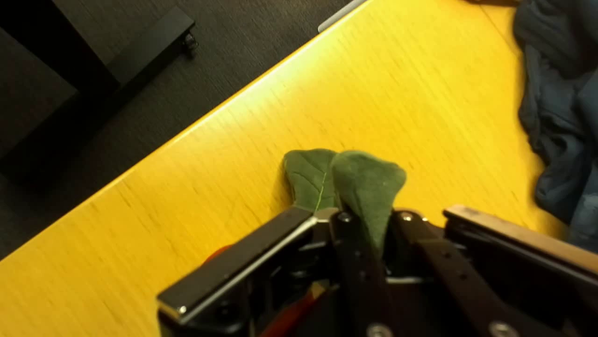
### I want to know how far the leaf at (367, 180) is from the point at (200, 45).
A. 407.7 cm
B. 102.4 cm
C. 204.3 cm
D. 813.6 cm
B

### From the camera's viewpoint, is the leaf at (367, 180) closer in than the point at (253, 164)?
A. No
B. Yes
B

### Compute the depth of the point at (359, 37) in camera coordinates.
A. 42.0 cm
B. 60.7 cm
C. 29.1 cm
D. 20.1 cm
C

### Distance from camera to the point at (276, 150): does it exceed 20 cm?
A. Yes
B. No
A

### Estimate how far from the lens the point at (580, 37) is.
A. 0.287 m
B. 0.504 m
A

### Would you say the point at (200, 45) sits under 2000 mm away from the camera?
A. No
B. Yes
B

